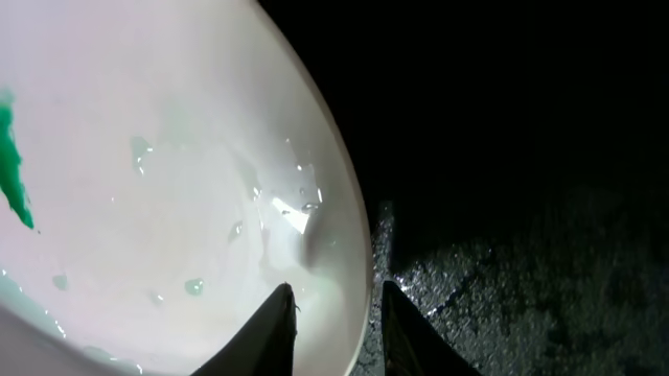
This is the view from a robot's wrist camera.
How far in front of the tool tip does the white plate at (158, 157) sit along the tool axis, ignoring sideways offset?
0.028 meters
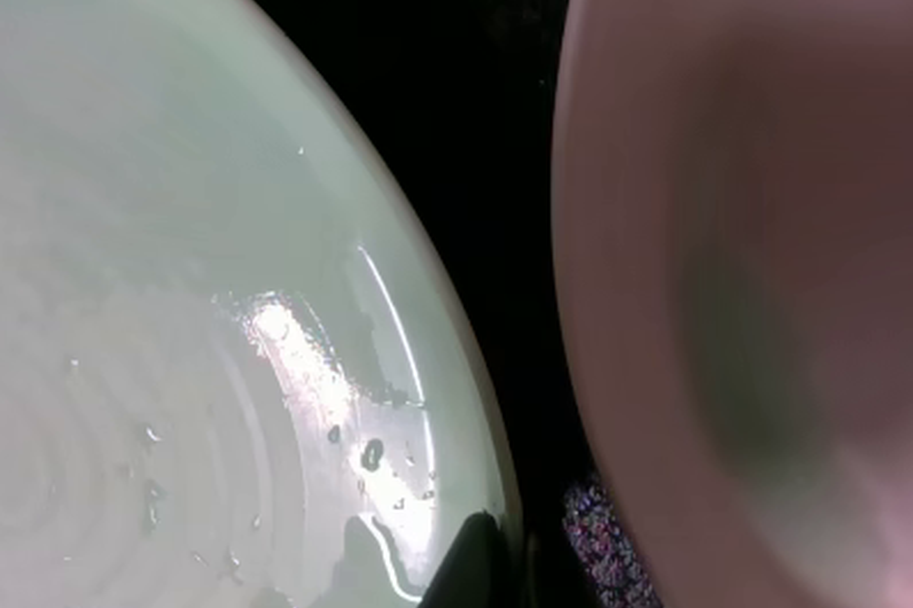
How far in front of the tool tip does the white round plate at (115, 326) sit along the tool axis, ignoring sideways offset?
0.022 meters
